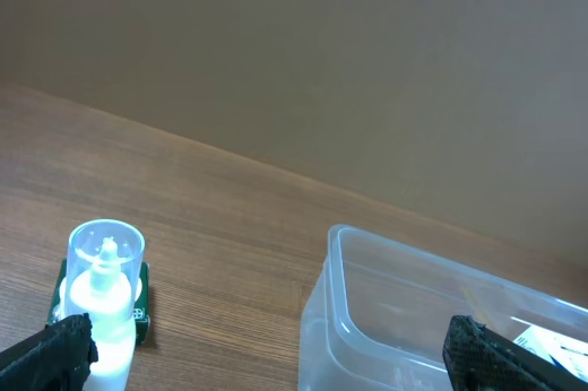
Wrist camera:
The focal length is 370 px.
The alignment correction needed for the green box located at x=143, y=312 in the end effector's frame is 0.091 metres to the left and 0.113 metres down.
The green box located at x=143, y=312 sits 0.196 metres from the gripper's fingertips.
